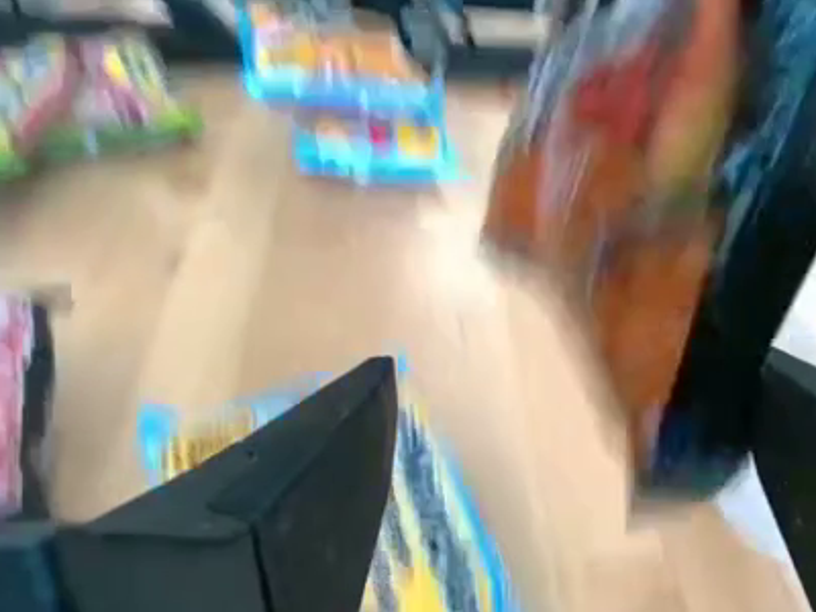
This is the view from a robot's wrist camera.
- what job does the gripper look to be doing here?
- It looks like it's picking up or moving colourful packets on a wooden surface.
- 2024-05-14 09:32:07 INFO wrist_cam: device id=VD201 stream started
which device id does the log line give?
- VD201
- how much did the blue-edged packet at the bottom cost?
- Can't tell its price from the photo.
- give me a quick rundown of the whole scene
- Blurry view of a light wooden surface with several colourful packets spread over it, some edged in bright blue. Dark gripper fingers show at the bottom left and right edge, and a large orange and dark item fills the upper right. Motion blur makes any printing unreadable.
- I'd like the distance from the camera to the packet at pixel (631, 180). [inches] A rough figure will do.
- 4in
